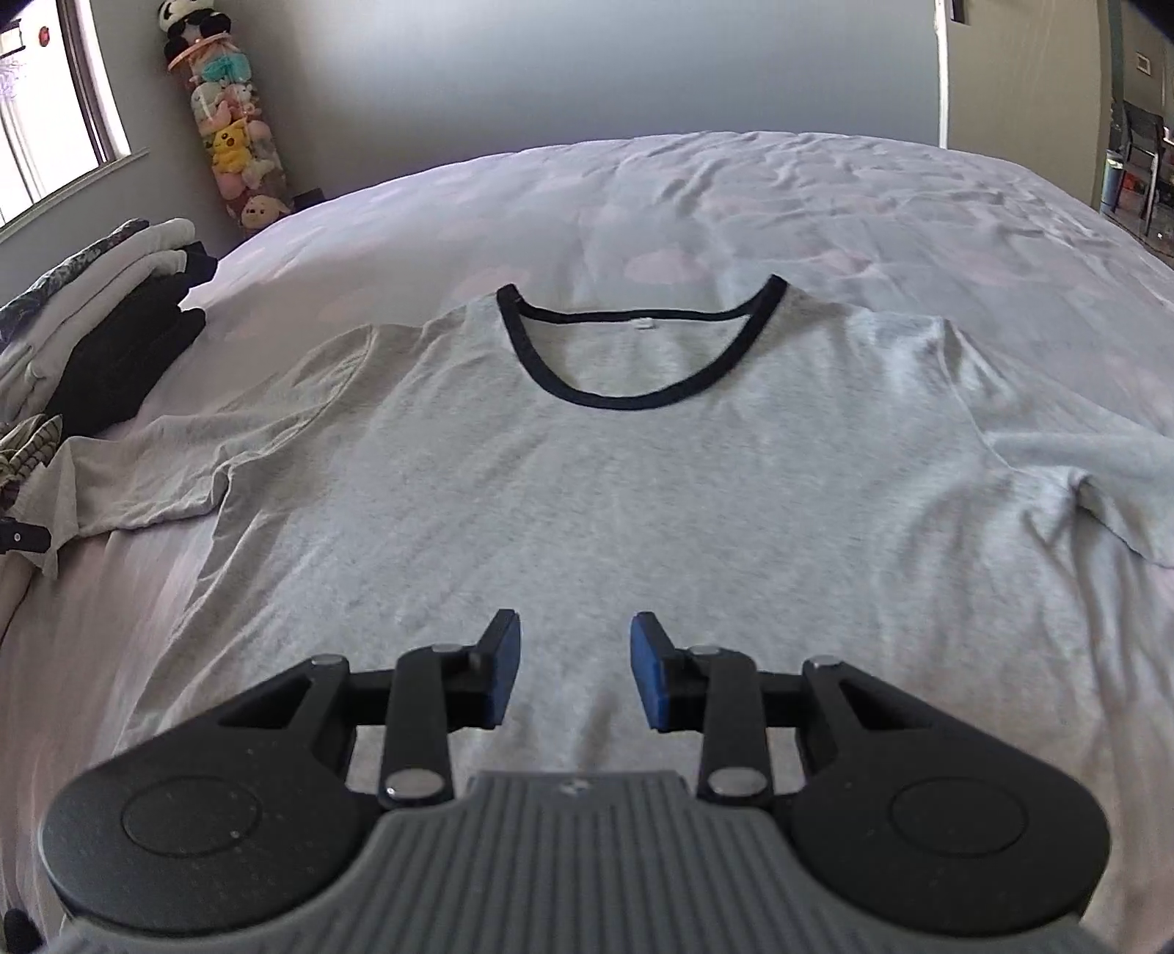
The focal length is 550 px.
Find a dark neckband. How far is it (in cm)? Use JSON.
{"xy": [511, 306], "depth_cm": 38.3}
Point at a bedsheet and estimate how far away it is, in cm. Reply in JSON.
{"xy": [662, 220], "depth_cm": 51.7}
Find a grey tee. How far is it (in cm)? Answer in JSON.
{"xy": [870, 488], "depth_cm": 24.0}
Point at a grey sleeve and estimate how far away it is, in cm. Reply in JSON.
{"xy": [173, 468], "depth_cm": 36.1}
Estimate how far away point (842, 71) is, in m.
1.196
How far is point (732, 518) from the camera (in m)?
0.243
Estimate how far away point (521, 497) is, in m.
0.275
